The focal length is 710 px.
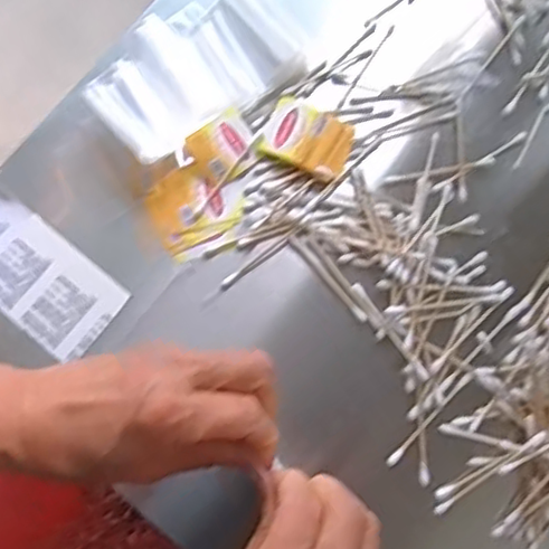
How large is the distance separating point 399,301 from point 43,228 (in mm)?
236

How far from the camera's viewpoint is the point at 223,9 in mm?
479

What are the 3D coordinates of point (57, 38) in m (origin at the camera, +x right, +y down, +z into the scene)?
(-0.319, -0.347, 1.028)

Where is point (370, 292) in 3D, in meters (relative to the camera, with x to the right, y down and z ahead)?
(0.060, 0.011, 0.451)

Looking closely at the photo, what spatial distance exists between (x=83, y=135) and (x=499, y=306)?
0.975 feet

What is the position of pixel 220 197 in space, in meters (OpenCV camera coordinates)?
(-0.035, -0.051, 0.464)

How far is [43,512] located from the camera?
2.537 feet

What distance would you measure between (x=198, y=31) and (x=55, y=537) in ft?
1.855

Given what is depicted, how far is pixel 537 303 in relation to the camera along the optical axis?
44.5cm

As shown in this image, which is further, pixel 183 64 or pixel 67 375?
pixel 183 64

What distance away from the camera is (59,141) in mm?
484

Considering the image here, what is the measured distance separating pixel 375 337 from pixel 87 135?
0.237 m

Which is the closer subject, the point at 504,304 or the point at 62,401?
the point at 62,401

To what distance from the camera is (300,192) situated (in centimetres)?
46.5

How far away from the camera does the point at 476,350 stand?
0.441 metres

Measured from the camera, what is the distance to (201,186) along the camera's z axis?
0.466 m

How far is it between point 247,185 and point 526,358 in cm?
20.4

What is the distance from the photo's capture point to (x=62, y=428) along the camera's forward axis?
31.8 centimetres

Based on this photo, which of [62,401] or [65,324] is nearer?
[62,401]

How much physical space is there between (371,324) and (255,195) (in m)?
0.112

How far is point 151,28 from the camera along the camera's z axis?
473 mm
